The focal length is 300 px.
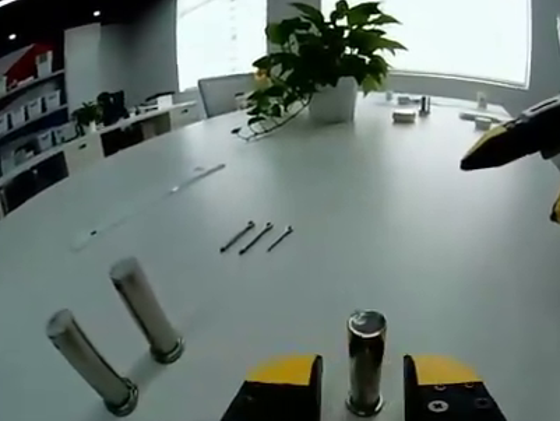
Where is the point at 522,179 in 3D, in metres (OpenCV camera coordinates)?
(0.360, -0.054, 0.334)

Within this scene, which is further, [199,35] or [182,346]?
[199,35]

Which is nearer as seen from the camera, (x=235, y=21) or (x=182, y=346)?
(x=182, y=346)

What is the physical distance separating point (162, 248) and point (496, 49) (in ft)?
8.185

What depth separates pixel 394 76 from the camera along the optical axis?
2166mm

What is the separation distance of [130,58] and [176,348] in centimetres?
601.2

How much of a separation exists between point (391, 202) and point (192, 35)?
4315 millimetres

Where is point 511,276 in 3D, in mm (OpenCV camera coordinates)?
(175, 50, 172)

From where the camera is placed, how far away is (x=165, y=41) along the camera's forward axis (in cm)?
389.0

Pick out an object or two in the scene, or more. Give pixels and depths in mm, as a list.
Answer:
- potted plant (326, 59): 684 mm

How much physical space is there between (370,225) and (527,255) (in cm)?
15.2

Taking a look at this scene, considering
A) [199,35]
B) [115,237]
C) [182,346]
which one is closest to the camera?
[182,346]

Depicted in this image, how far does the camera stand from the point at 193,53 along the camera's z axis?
3651mm

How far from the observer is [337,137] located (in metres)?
0.619

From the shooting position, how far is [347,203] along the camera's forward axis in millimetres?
323

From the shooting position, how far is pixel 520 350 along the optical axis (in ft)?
0.380

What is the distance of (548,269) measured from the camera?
16.6 cm

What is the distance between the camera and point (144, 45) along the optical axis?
4233mm
